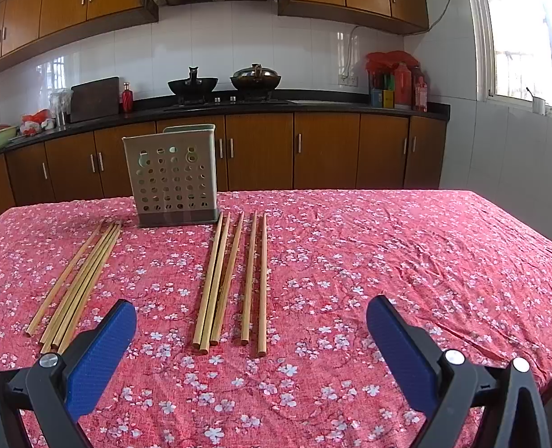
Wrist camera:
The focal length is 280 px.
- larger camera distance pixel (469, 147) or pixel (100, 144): pixel (469, 147)
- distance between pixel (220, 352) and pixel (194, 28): 7.0 ft
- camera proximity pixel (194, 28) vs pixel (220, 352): pixel (220, 352)
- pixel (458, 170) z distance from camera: 5.4 ft
